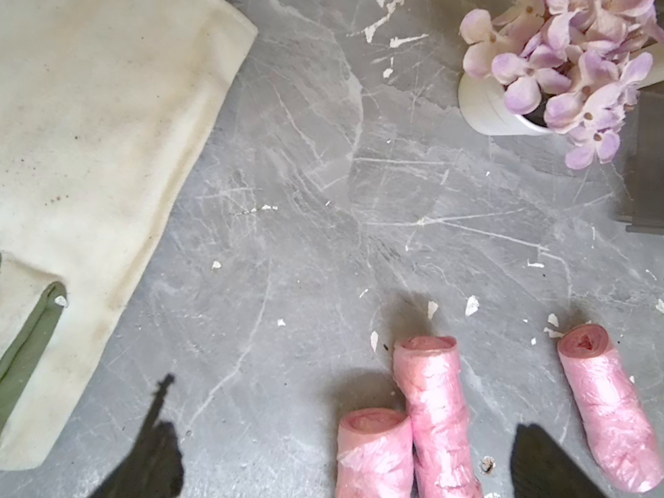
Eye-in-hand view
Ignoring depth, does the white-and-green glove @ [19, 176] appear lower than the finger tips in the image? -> no
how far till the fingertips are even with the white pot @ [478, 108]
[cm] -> ~22 cm
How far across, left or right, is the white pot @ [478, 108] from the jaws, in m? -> 0.09 m to the right
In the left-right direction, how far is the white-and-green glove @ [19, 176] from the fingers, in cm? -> 16 cm to the left
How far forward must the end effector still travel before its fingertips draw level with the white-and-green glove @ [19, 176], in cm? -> ~15 cm
